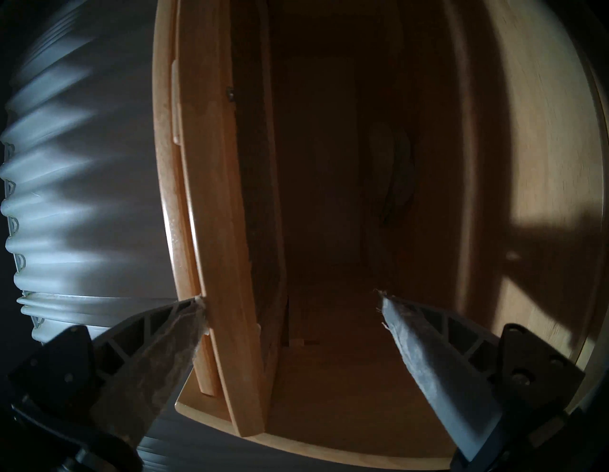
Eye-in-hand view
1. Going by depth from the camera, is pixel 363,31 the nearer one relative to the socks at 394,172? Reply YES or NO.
NO
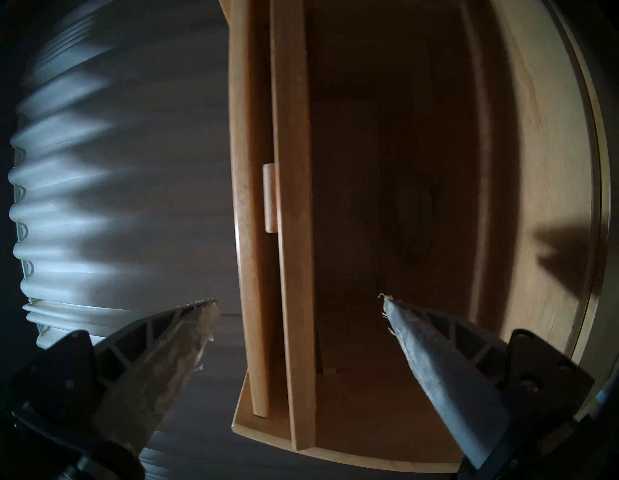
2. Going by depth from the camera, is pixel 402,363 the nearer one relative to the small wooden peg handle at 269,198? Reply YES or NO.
NO
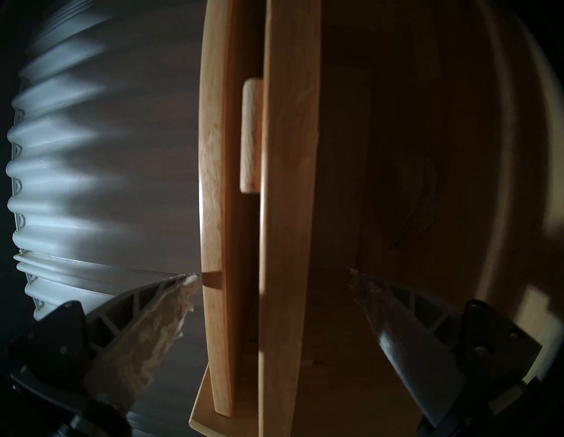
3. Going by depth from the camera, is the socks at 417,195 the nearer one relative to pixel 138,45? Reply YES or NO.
YES
